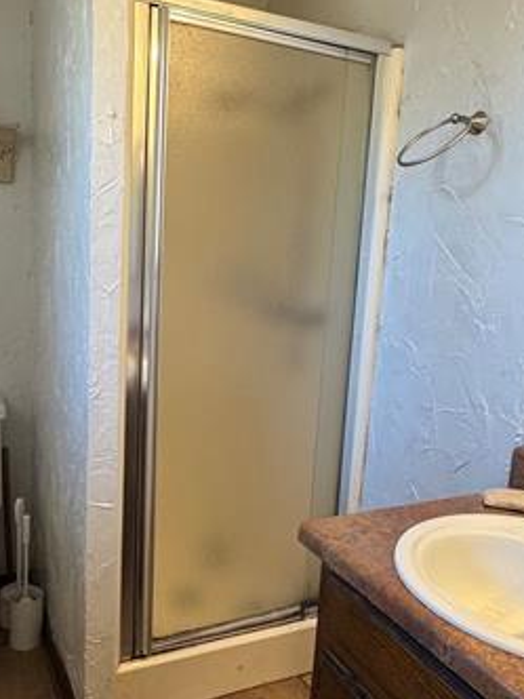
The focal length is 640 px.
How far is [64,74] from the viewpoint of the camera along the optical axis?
158 centimetres

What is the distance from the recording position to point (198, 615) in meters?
1.81

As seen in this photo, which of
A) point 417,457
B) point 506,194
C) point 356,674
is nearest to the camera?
point 356,674

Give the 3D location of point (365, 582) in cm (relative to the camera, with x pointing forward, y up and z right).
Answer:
(94, -34, 15)

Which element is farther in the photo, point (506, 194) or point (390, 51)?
point (390, 51)

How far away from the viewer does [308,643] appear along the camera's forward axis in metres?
1.94

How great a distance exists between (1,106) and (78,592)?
1531 mm

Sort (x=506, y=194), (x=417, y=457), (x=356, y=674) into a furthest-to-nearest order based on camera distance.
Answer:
(x=417, y=457)
(x=506, y=194)
(x=356, y=674)

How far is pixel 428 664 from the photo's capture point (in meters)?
0.89

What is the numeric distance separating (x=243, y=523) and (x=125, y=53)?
49.3 inches

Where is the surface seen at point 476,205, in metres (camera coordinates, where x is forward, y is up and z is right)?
(1.47, 0.32, 0.48)

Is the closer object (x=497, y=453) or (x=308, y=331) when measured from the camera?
(x=497, y=453)

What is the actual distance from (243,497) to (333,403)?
1.26ft

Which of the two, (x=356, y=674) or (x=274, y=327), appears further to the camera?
(x=274, y=327)

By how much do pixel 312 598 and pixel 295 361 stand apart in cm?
78

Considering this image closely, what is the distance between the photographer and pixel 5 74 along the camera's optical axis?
2.04 metres

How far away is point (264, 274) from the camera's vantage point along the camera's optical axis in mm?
1736

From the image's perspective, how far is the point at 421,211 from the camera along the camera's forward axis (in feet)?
5.38

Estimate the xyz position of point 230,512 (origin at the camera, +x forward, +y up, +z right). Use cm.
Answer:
(181, -47, -9)

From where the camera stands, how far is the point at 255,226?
5.57 feet

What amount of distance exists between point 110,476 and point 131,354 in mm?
299

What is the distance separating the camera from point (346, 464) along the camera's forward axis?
191 cm

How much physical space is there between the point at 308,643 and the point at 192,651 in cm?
39
